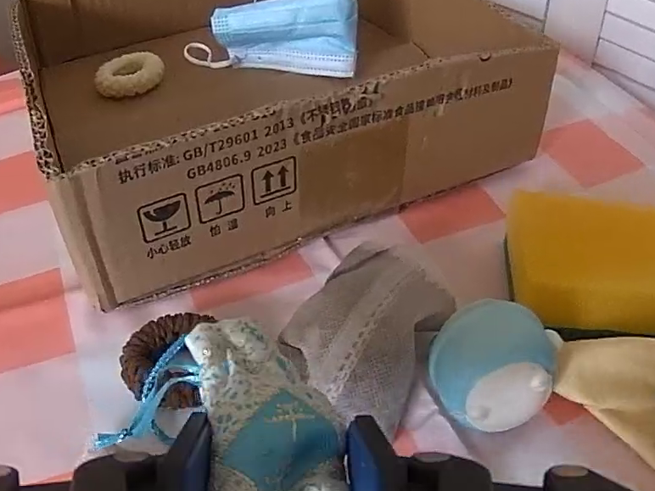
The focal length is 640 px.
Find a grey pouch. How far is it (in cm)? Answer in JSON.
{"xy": [368, 329], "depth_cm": 22.8}
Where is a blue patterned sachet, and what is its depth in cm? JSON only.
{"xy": [271, 439], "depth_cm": 13.6}
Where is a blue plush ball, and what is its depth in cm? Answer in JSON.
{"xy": [491, 376], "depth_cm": 20.0}
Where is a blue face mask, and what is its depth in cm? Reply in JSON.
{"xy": [292, 41], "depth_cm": 36.3}
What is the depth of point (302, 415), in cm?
14.4
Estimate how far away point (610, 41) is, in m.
0.453
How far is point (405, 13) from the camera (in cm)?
40.2
